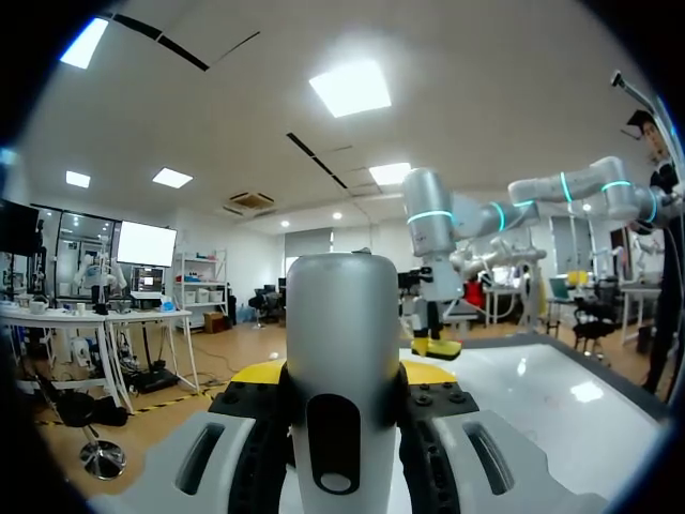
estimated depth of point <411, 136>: 7.6 ft
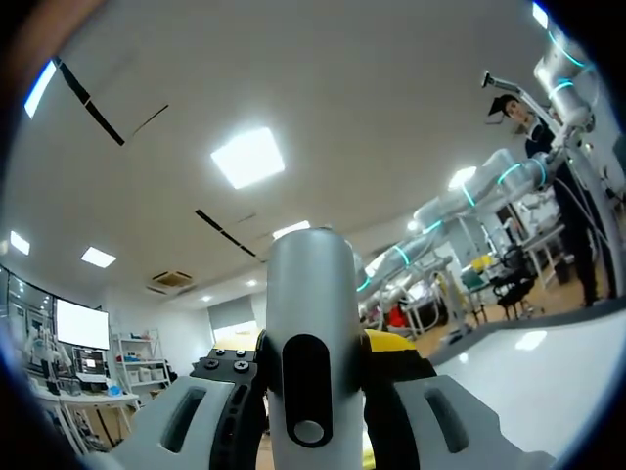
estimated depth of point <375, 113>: 5.9 ft
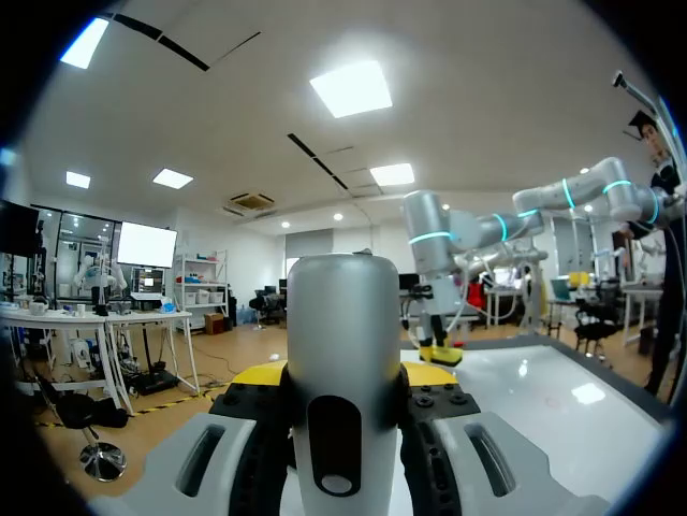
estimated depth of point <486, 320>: 13.7 ft
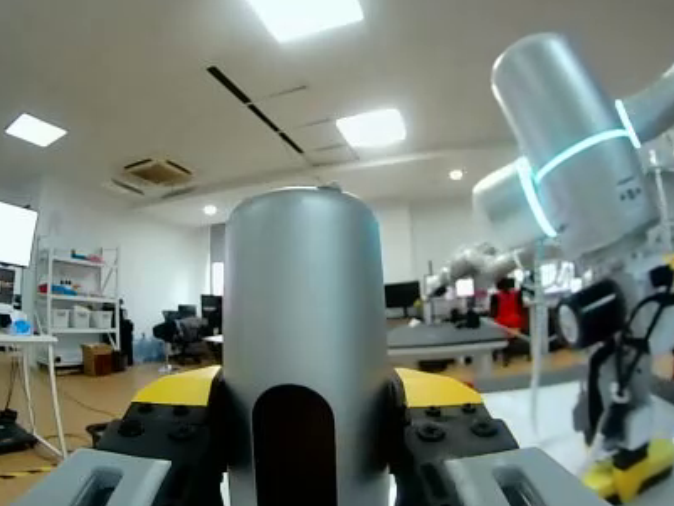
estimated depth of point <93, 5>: 4.5 ft
